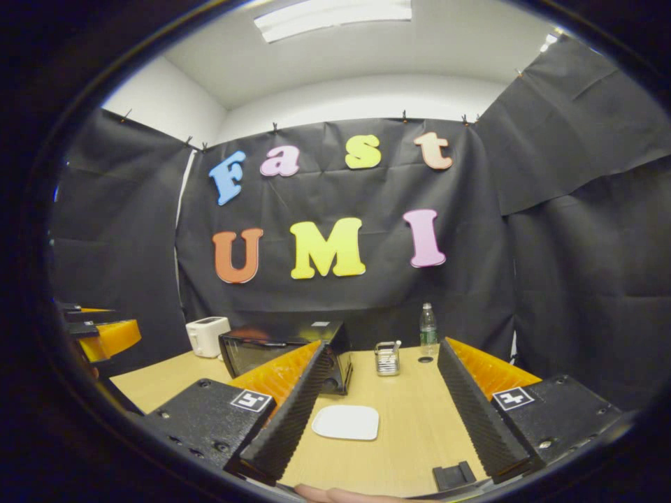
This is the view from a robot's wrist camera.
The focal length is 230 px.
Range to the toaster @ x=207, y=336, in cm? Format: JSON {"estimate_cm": 76.7}
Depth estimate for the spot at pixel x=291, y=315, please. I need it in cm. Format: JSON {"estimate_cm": 103.7}
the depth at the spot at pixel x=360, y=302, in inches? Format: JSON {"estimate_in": 39.6}
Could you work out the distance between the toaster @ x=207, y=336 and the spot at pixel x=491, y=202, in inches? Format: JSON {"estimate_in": 59.8}
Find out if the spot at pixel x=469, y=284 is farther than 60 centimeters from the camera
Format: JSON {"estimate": true}
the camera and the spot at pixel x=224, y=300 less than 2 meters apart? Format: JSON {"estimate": true}
